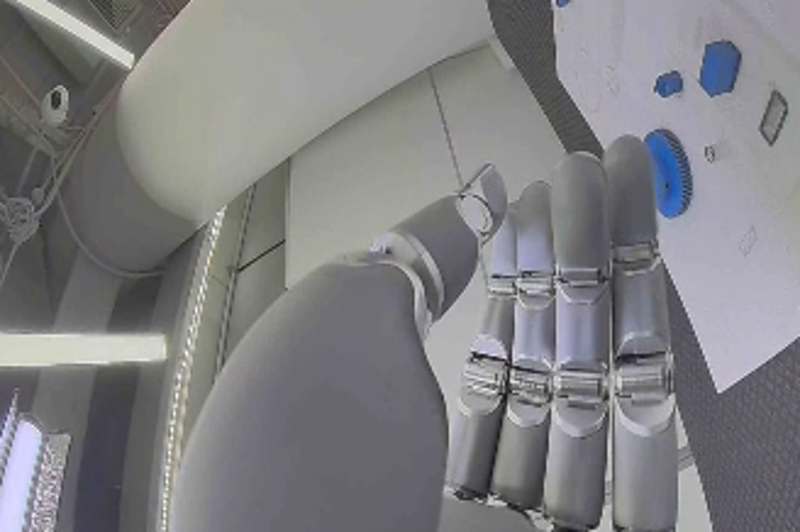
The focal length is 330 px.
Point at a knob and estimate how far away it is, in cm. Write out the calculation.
Pixel: (667, 174)
Edge pixels: (663, 131), (679, 215)
Size in the image = sqrt((679 - 663)^2 + (215 - 131)^2) = 86 px
Real size ≈ 5.4 cm
Depth = focal length * real size / size in the image = 330 * 5.4 / 86 = 20.7 cm
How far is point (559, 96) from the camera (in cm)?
43.1
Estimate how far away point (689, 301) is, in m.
0.240
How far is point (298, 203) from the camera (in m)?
1.539
